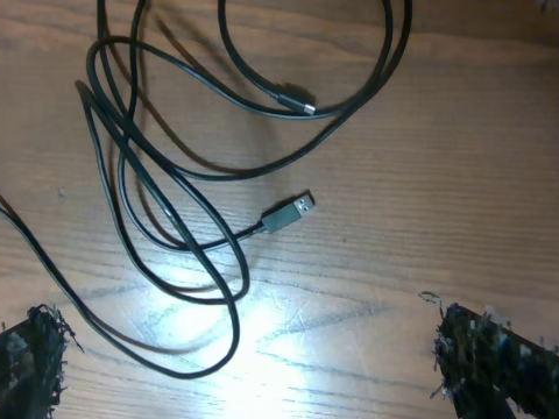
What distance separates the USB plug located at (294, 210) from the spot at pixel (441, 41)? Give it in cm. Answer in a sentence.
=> Going straight from the USB plug located at (294, 210) to the spot at pixel (441, 41) covers 15 cm.
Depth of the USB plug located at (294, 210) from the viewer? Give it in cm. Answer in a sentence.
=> The USB plug located at (294, 210) lies at roughly 28 cm from the camera.
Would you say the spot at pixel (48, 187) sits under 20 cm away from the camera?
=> no
